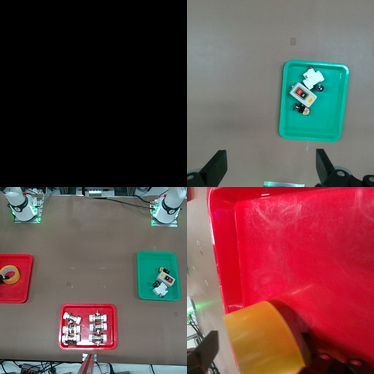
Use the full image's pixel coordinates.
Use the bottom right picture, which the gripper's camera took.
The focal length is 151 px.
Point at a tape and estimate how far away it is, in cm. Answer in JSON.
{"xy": [263, 339], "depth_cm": 11.9}
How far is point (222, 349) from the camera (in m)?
0.586
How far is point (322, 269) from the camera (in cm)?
11.2
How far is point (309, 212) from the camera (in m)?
0.108
